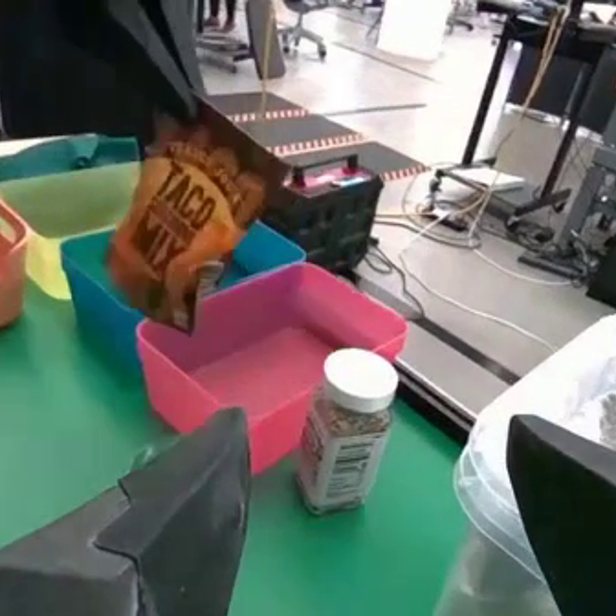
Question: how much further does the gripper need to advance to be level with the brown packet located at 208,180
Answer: 20 centimetres

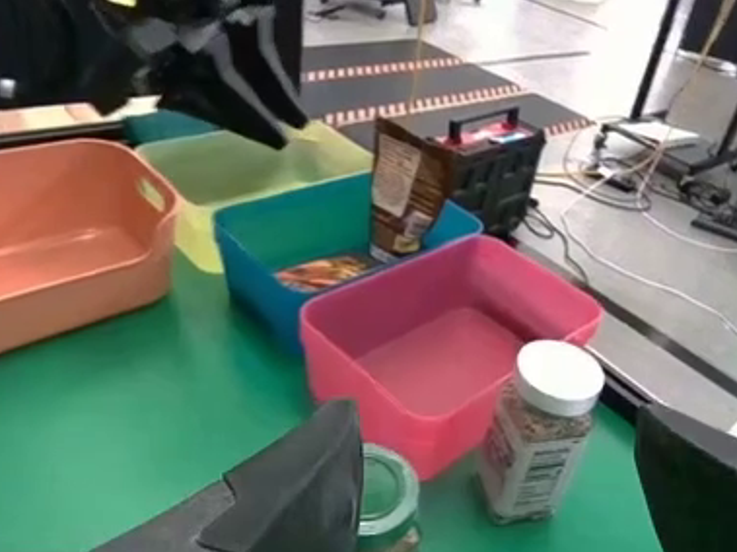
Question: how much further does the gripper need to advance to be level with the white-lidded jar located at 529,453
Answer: 19 centimetres

